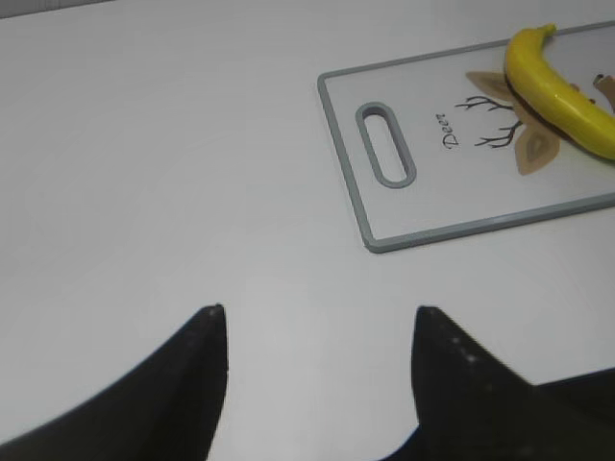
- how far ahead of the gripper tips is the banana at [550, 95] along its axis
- 0.367 metres
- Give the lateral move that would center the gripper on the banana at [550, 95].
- Right: 0.225 metres
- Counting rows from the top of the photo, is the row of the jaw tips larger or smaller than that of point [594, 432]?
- Smaller
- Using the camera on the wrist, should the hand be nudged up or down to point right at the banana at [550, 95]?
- Up
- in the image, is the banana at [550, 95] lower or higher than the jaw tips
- Higher
